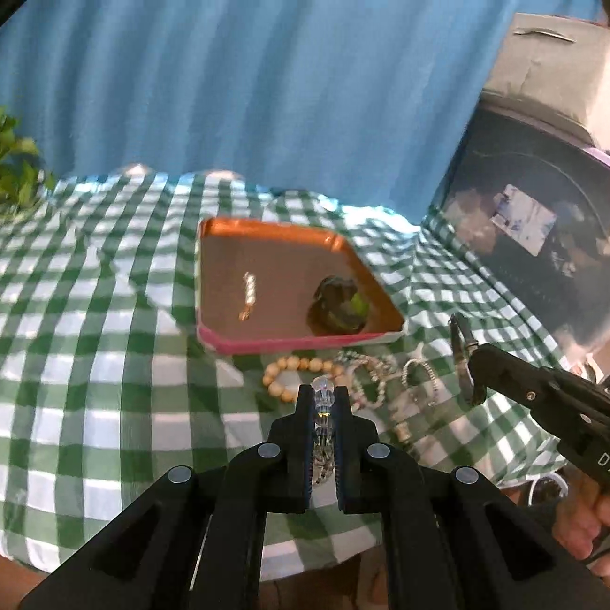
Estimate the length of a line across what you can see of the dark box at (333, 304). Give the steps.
True span ≈ 6.7 cm
Opposite edges: (313, 300), (368, 312)
Apparent span = √((368 − 313)² + (312 − 300)²) = 56 px
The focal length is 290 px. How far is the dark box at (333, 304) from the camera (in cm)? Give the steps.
Distance = focal length × true span ÷ apparent span = 290 × 6.7 ÷ 56 = 34.7 cm
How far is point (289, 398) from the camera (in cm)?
24.4
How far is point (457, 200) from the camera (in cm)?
69.5
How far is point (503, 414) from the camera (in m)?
0.317
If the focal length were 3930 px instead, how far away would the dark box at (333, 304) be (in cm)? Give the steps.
Distance = focal length × true span ÷ apparent span = 3930 × 6.7 ÷ 56 = 470.2 cm
